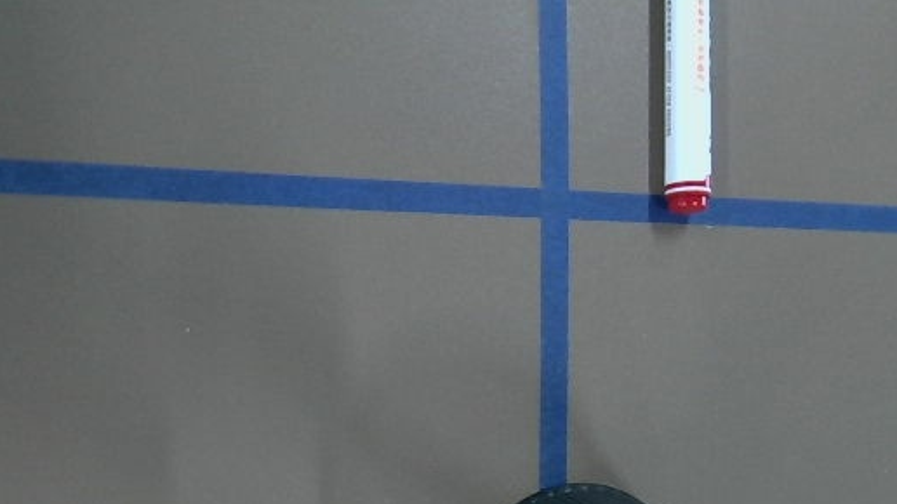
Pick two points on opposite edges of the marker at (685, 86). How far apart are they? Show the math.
Real span: about 1.5 cm
Opposite edges: (664, 86), (710, 86)
Apparent span = 710 - 664 = 46 px
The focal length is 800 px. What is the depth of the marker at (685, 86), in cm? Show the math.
Depth = focal length * real span / apparent span = 800 * 1.5 / 46 = 26.1 cm
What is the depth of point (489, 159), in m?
0.267
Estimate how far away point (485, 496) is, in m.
0.269
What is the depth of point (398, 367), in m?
0.261
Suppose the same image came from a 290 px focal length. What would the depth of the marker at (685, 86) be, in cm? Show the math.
Depth = focal length * real span / apparent span = 290 * 1.5 / 46 = 9.5 cm
